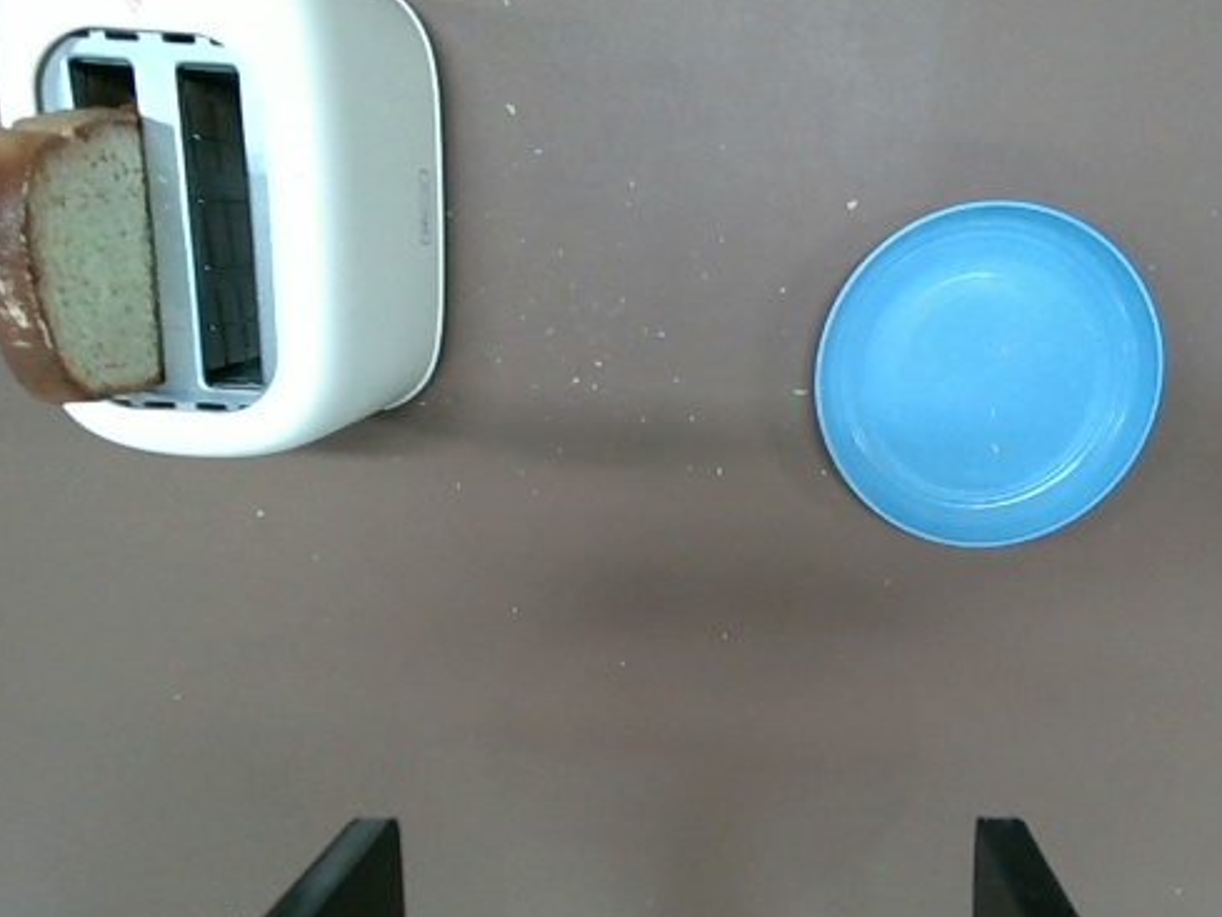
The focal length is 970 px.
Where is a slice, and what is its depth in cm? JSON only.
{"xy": [58, 201], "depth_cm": 33.9}
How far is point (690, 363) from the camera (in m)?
0.570
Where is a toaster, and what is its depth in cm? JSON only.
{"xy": [281, 76], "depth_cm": 37.9}
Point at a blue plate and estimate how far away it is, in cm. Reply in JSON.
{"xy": [990, 363], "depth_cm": 56.3}
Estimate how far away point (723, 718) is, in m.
0.629
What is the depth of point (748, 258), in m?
0.554
